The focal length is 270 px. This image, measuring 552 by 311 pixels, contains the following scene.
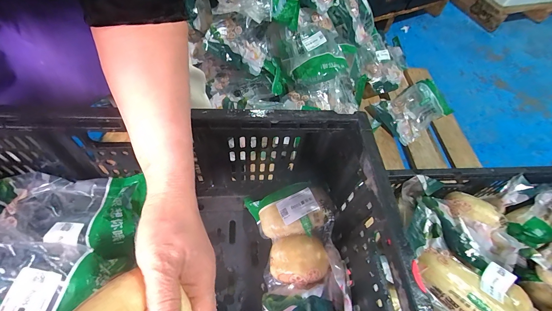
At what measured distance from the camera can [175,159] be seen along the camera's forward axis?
0.247 m

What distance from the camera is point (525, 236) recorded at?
1.922 feet

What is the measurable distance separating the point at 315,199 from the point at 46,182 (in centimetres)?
39.1

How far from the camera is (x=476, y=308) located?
44.8cm

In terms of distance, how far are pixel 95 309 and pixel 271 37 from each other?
85.1 cm

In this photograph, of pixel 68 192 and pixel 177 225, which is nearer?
pixel 177 225

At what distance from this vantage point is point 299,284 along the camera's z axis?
0.390 m

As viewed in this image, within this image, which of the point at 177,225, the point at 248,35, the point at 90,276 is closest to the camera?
the point at 177,225

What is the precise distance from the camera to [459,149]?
93.6cm

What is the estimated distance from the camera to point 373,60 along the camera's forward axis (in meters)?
1.024

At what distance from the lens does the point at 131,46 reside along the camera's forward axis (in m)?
0.263

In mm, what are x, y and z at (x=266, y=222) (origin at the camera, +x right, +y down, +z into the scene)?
(-15, 108, 430)

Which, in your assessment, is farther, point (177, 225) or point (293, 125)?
point (293, 125)

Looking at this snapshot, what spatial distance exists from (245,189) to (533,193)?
650mm

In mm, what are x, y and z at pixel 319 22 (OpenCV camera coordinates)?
(136, -412, 829)

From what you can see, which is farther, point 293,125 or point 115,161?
point 115,161

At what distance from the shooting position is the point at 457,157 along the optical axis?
0.917m

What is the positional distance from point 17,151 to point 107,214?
13.7 cm

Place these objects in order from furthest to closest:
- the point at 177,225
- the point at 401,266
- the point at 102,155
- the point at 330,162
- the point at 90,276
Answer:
1. the point at 330,162
2. the point at 102,155
3. the point at 90,276
4. the point at 401,266
5. the point at 177,225

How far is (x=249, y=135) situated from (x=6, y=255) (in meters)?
0.309

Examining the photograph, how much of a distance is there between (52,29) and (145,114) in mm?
202

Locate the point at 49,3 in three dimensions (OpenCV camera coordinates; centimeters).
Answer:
(-25.8, -17.3, 30.5)

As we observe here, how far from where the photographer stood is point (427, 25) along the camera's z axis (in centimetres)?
192.6
